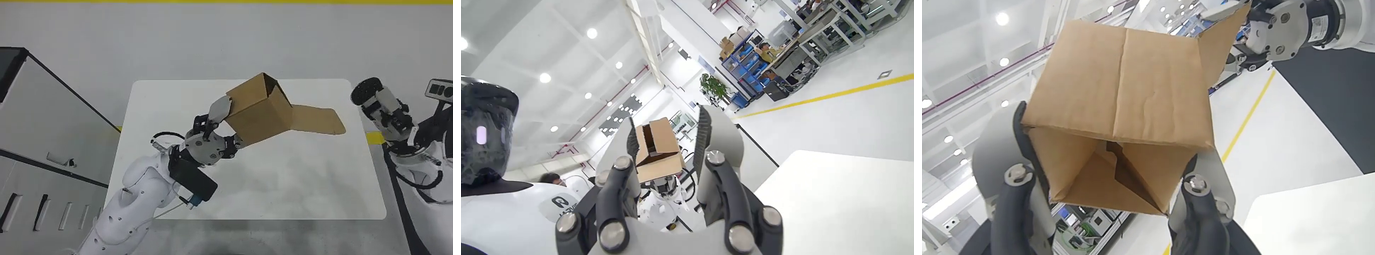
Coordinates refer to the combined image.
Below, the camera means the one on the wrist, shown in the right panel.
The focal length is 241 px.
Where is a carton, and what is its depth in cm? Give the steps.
Position in the image: (1120, 92)
Opposite edges: (1040, 76), (1211, 119)
Size in pixels = √((1211 − 1040)² + (119 − 76)²) = 176 px
Real size ≈ 8.4 cm
Depth = focal length × real size / size in pixels = 241 × 8.4 / 176 = 11.5 cm
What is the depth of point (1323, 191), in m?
0.468
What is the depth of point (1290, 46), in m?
0.293
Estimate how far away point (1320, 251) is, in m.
0.388
